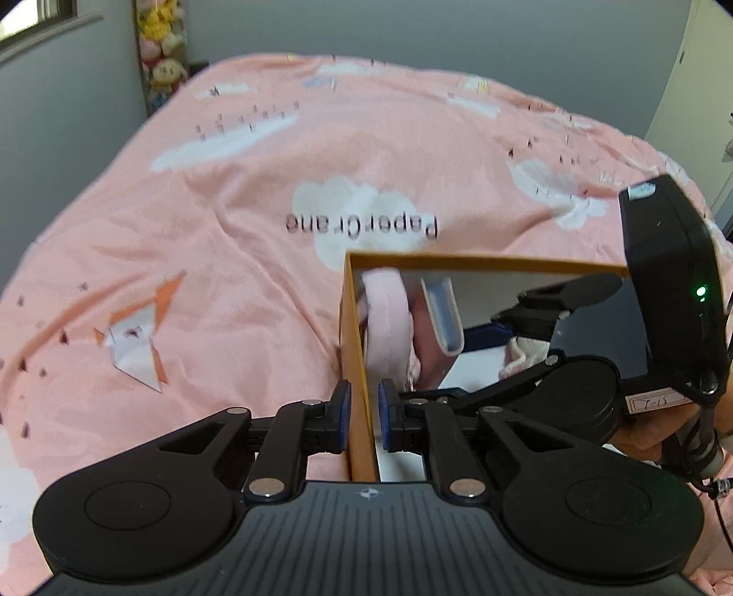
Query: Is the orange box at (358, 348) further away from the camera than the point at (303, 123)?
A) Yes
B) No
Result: B
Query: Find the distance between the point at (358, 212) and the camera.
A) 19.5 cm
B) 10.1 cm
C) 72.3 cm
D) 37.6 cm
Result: D
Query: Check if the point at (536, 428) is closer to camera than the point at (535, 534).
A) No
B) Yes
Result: A
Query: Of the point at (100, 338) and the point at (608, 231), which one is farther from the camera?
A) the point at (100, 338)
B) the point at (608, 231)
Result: B
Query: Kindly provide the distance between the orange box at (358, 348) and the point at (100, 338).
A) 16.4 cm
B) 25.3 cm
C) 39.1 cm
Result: B
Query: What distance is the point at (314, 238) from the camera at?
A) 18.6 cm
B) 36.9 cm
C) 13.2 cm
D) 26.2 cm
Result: B
